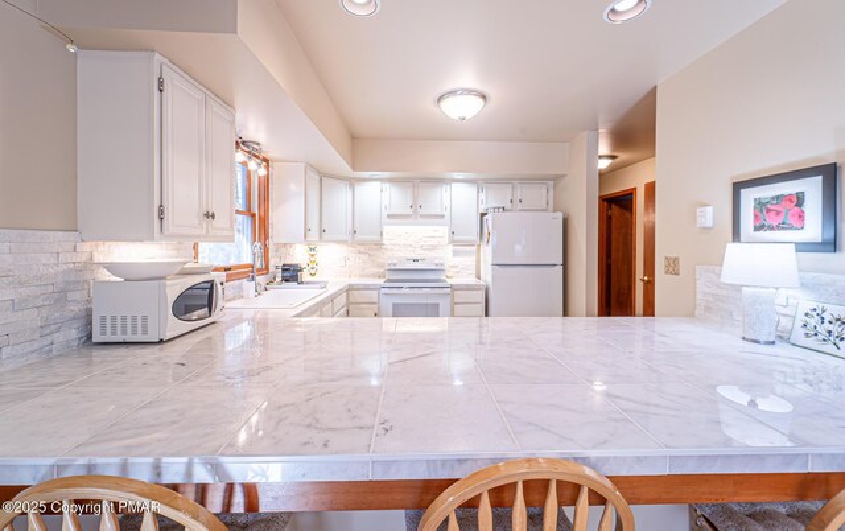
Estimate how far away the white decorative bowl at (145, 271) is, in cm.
143.7
